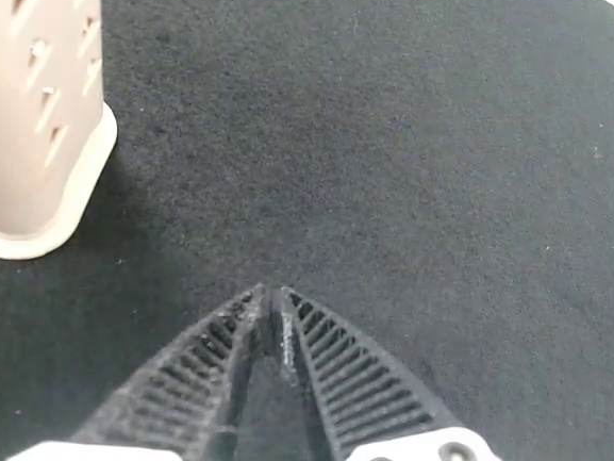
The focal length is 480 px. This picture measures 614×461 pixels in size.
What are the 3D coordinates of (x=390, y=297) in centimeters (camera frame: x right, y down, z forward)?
(3.5, 2.8, 20.0)

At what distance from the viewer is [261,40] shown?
23.8 centimetres

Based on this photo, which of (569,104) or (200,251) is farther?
(569,104)

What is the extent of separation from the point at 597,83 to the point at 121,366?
1.031ft

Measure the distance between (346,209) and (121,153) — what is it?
9.4 cm

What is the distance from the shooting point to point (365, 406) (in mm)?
92

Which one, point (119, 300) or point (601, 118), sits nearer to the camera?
point (119, 300)

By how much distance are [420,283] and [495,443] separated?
69 millimetres

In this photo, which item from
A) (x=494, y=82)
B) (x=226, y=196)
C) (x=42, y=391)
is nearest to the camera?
(x=42, y=391)

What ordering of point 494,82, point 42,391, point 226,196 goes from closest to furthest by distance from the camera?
point 42,391 → point 226,196 → point 494,82

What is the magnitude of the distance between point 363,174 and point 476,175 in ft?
0.205

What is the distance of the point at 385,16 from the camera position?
10.66 inches

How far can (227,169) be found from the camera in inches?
8.05

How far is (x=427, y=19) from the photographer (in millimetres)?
279

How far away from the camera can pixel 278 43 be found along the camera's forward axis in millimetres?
241

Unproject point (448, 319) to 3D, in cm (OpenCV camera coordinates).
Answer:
(6.1, 3.8, 20.3)

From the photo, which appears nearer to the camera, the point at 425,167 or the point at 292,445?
the point at 292,445

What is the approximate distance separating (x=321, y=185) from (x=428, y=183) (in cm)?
5.5

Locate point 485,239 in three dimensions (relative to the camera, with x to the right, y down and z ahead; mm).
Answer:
(85, 4, 226)

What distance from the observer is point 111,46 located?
214 millimetres

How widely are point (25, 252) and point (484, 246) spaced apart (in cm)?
18.8

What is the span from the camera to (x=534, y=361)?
20.6 cm

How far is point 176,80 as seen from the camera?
8.50 inches
